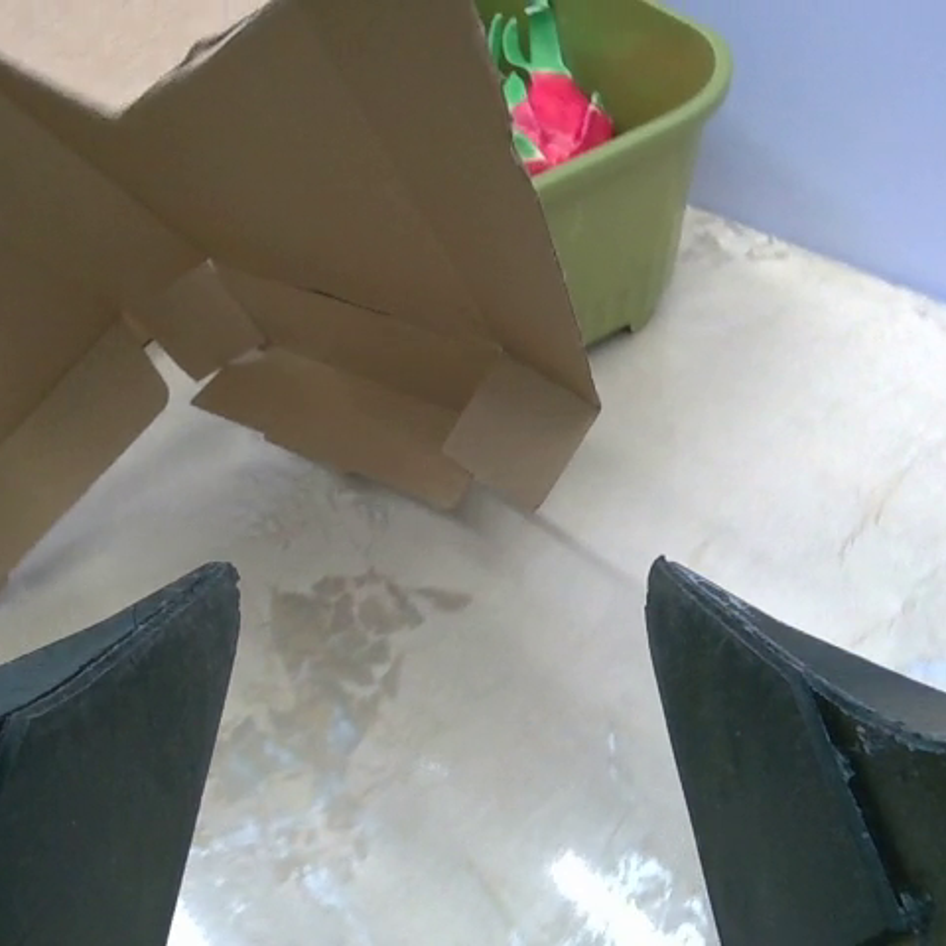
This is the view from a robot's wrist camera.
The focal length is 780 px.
Query: Which half of the photo should I crop off to keep the part of the green tub near column 659, row 69, right or left? Format: JSON
Result: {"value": "left"}
Query: If someone looks at a mirrored copy of this photo, which side, right or left, should they search for the green tub near column 659, row 69? Format: JSON
Result: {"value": "left"}
